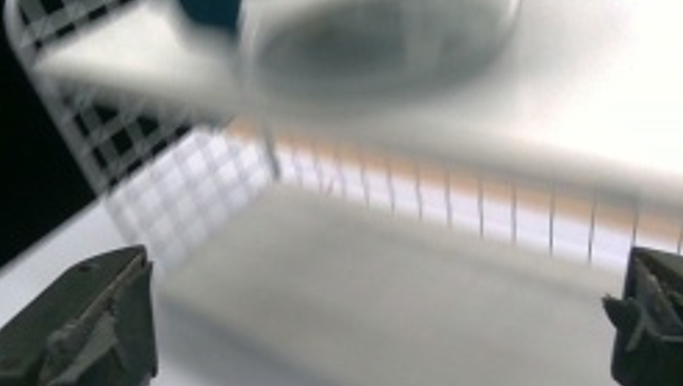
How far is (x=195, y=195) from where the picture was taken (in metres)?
0.572

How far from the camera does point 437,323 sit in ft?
1.272

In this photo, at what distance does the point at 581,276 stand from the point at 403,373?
0.134 meters

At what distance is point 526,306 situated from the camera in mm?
383

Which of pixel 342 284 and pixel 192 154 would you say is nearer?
pixel 342 284

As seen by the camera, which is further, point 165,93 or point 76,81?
point 76,81

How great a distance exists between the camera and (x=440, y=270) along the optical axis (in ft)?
1.396

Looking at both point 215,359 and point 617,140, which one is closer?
point 617,140

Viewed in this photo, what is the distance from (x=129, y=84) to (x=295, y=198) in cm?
23.8

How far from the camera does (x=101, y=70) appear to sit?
329 mm

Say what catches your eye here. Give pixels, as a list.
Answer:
- container (370,9)

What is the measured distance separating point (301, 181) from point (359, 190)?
59 mm

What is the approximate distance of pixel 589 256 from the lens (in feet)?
1.336

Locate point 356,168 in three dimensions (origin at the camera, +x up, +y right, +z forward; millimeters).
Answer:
(22, 14, 555)

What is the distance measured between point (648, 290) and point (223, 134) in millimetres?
601

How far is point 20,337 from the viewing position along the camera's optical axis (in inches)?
2.64

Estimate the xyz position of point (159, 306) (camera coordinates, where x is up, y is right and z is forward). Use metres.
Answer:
(-0.091, -0.145, 0.474)

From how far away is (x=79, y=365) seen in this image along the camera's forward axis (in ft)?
0.227
